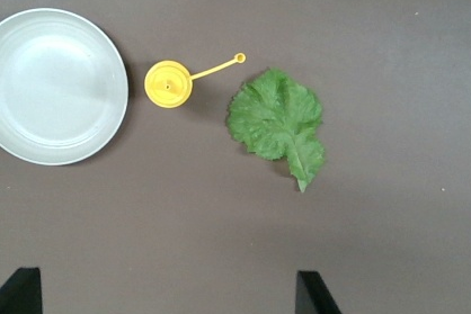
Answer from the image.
Does the width of the green lettuce leaf exceed 2.3 inches?
A) No B) Yes

B

How far away from the viewer does the green lettuce leaf sit?
A) 12.8 inches B) 22.8 inches C) 40.4 inches

B

